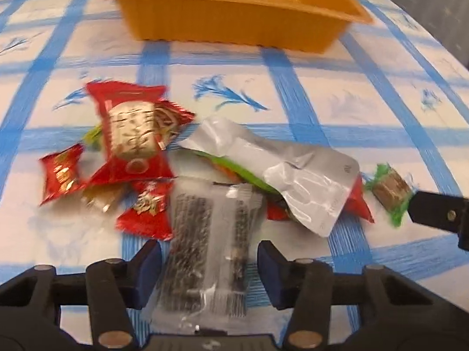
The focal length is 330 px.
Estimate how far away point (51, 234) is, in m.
0.17
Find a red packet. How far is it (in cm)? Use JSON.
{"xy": [148, 217], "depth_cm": 16.9}
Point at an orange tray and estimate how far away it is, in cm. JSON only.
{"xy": [176, 5], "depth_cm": 26.6}
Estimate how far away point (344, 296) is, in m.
0.09
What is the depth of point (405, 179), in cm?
21.9
